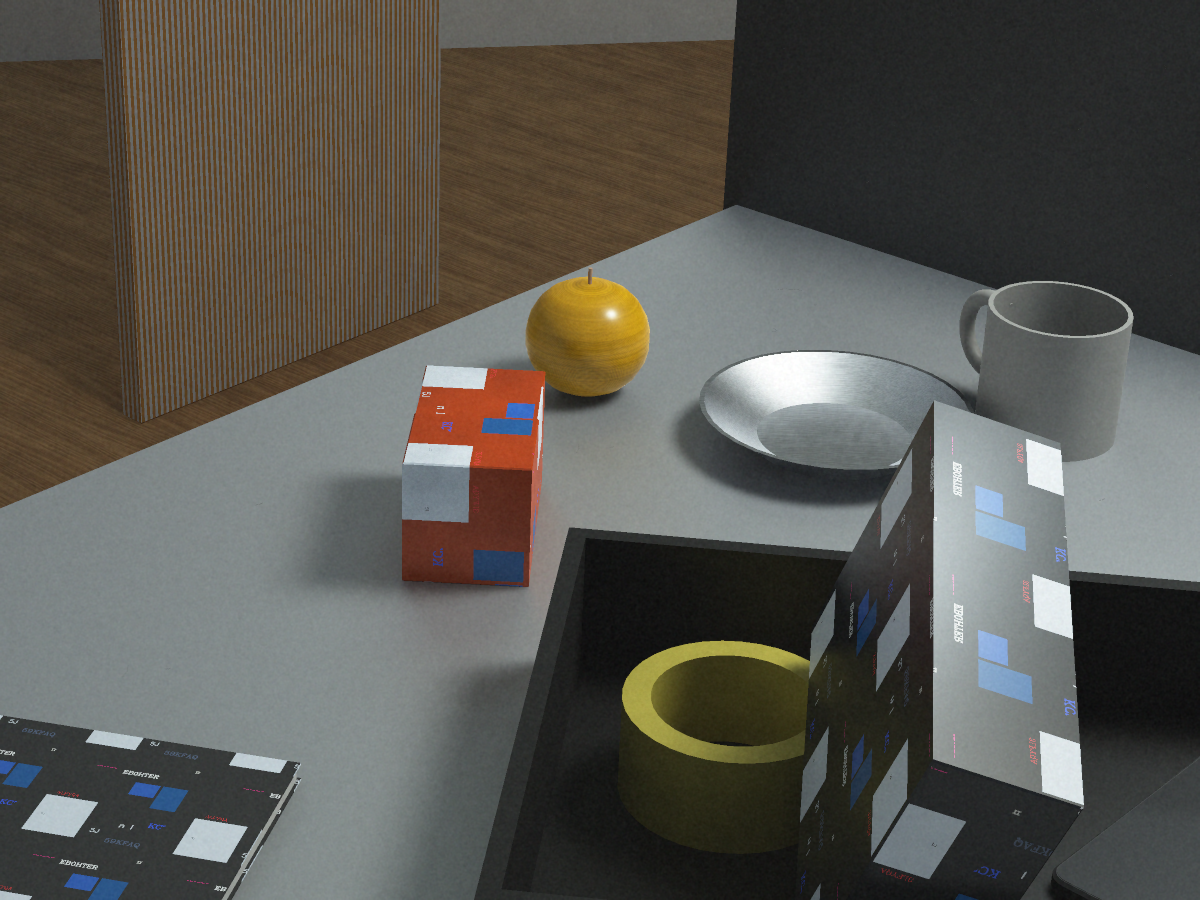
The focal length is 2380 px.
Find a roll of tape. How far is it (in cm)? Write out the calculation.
Location: (709, 776)
Opposite edges: (620, 740), (803, 751)
Size in pixels = √((803 - 620)² + (751 - 740)²) = 183 px
Actual size ≈ 8.4 cm
Depth = focal length · actual size / size in pixels = 2380 · 8.4 / 183 = 109.2 cm
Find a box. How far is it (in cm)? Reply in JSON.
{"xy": [946, 679], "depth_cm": 88.3}
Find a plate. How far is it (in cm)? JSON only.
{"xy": [825, 410], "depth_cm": 146.0}
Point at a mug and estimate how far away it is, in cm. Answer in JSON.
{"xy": [1048, 366], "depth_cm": 139.2}
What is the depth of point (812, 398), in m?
1.471
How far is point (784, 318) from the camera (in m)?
1.595
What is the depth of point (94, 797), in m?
1.061
